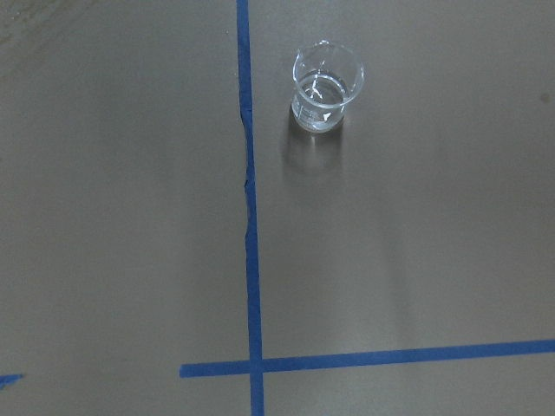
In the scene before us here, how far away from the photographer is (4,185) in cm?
31.8

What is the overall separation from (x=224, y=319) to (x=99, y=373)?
101mm

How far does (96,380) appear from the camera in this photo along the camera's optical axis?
0.301m

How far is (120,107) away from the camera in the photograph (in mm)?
329

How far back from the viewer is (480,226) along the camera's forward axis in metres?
0.324

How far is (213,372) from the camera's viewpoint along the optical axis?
304 millimetres

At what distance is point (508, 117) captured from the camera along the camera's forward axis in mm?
336

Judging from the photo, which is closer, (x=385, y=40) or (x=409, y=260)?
(x=409, y=260)

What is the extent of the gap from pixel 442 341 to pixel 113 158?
11.74 inches

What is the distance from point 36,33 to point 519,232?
431 millimetres

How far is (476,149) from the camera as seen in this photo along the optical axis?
332 mm

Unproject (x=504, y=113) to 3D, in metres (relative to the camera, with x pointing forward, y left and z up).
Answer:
(0.336, -0.190, 0.078)

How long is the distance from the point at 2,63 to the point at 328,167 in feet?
0.931

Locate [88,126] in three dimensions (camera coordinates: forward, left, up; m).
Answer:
(0.326, 0.154, 0.066)

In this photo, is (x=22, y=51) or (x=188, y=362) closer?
(x=188, y=362)

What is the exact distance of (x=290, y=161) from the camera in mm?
327

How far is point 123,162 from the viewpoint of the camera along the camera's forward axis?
0.323 m

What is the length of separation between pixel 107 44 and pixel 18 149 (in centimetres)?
11.2

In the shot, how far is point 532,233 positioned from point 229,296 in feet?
0.818

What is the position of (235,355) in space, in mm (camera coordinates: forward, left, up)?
(306, 33, -114)

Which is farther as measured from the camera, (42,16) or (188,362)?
(42,16)
